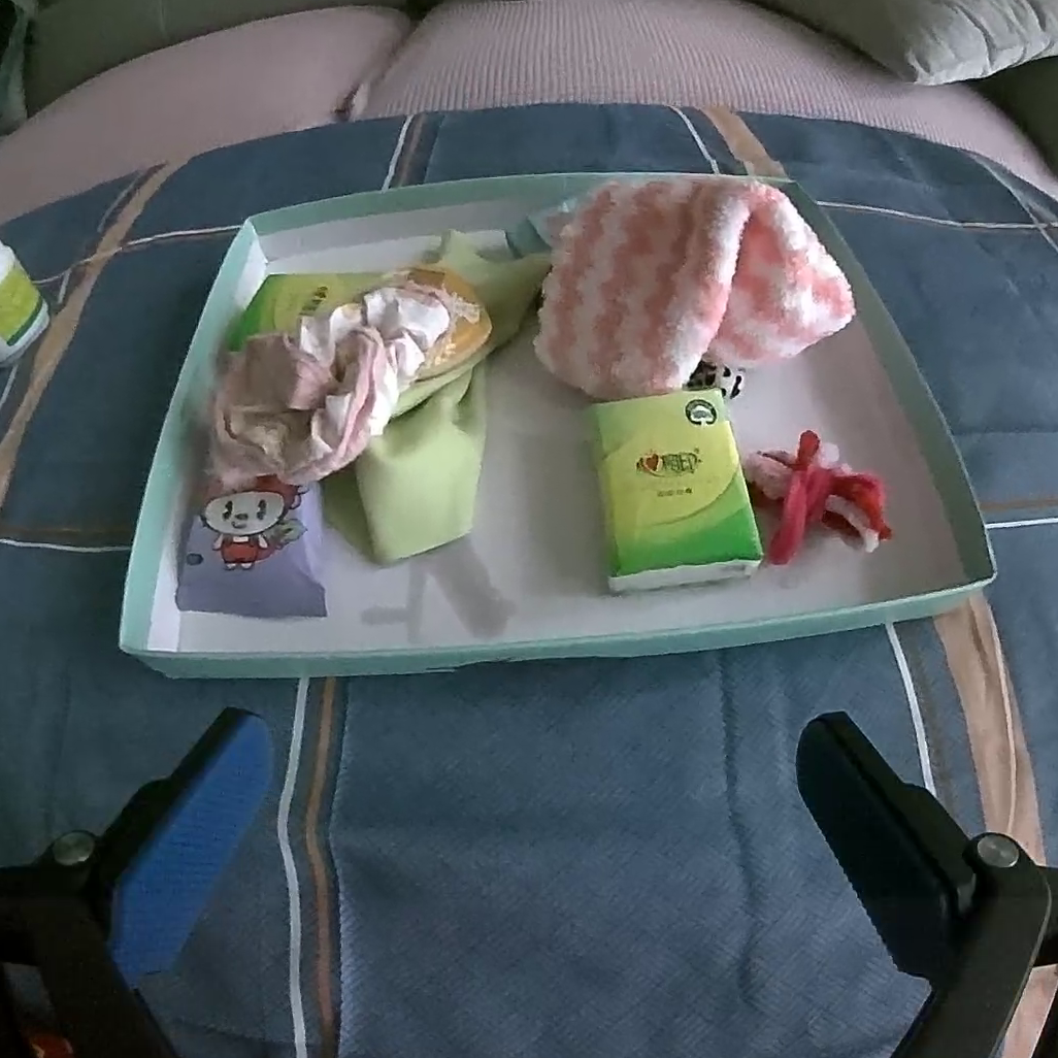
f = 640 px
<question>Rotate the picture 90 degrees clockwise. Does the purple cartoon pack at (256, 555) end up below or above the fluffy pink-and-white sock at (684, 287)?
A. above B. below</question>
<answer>A. above</answer>
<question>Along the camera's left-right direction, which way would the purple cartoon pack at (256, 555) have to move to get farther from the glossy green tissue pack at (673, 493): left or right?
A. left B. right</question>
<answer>A. left</answer>
